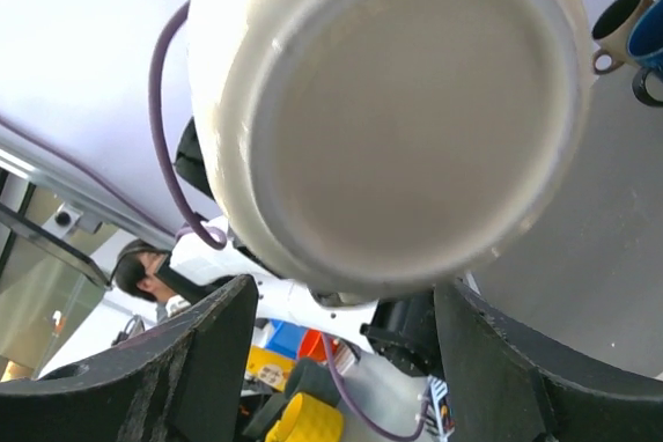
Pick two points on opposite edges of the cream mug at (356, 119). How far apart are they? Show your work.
Actual span ≈ 8.0 cm
Endpoints: (196, 119), (584, 119)
Span in the image = 584 - 196 = 388 px
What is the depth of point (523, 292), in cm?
55.2
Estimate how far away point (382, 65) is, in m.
0.08
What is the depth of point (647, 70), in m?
0.44
